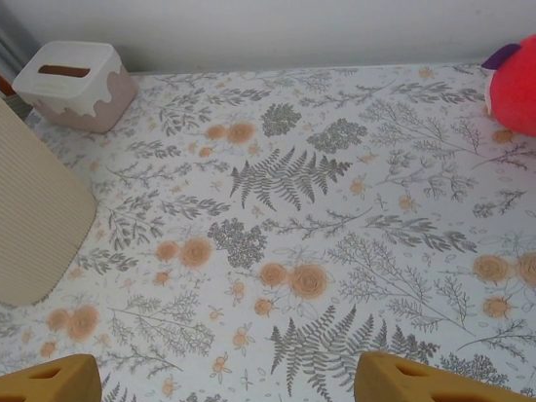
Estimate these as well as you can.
Query: Tell me how much farther the gripper must advance to line up with the floral cloth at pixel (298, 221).
(A) 13.8 in
(B) 8.5 in
Result: A
Query: Do I correct left or right to get aligned with the floral cloth?
(A) left
(B) right
Result: B
